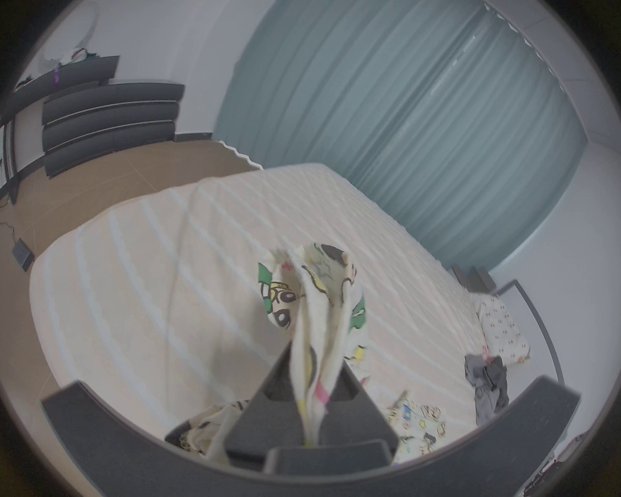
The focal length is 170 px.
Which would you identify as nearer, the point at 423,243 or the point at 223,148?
the point at 423,243

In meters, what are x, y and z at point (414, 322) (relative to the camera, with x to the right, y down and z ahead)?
(0.333, 0.234, 0.450)

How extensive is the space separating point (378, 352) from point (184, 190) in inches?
23.23

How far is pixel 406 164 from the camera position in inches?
44.32

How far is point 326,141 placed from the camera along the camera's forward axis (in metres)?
1.246

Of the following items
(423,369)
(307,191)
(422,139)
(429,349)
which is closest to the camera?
(423,369)

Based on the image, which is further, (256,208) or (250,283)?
(256,208)

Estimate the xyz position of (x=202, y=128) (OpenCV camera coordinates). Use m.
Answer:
(-1.098, -1.237, 1.322)

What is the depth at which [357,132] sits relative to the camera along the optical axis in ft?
3.721

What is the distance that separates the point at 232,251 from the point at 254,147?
158.3 centimetres

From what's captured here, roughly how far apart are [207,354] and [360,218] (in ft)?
2.461

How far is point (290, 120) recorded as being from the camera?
48.78 inches

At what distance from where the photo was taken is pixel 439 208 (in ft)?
3.907

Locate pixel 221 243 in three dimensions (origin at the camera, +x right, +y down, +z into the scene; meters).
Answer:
(-0.174, -0.010, 0.310)

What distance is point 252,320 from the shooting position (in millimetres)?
247

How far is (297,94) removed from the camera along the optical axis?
3.599 ft

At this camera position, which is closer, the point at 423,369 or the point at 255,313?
the point at 255,313

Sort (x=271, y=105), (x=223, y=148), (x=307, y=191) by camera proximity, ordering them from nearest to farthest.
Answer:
(x=307, y=191) → (x=271, y=105) → (x=223, y=148)

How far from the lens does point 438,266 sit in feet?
3.419

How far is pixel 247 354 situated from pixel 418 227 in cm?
158.9

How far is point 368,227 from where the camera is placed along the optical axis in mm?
748

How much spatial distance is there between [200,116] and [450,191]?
238.5 cm

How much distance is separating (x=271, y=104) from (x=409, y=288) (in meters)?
1.727
